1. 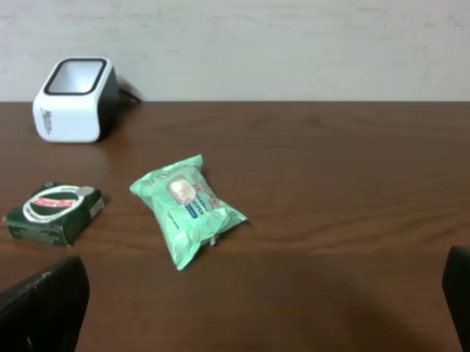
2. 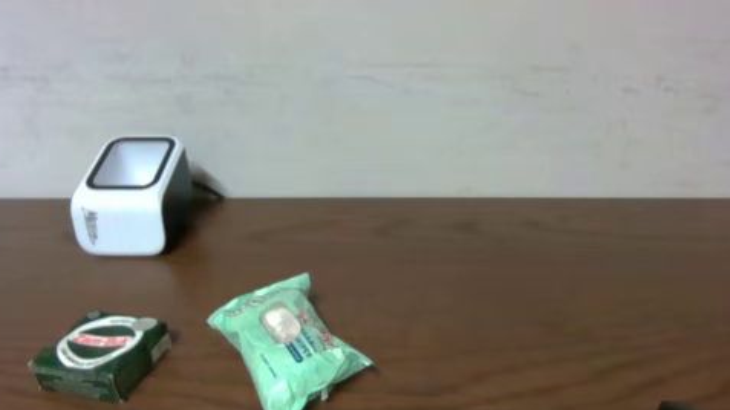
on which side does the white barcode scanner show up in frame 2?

Left.

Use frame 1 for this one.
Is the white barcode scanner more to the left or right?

Left.

